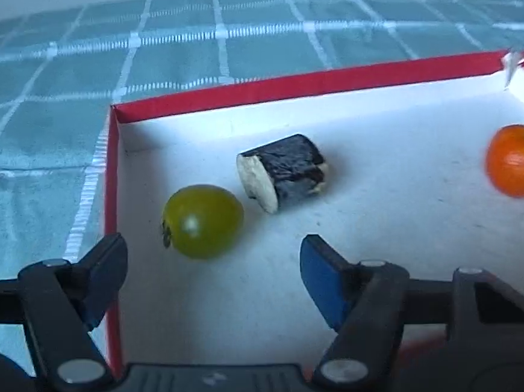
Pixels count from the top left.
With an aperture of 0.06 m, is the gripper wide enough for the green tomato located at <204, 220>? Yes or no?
yes
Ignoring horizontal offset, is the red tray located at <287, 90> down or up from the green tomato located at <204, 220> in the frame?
up
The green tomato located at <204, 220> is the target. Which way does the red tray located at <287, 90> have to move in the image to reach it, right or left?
left
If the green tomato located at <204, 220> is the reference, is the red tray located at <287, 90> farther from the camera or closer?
farther
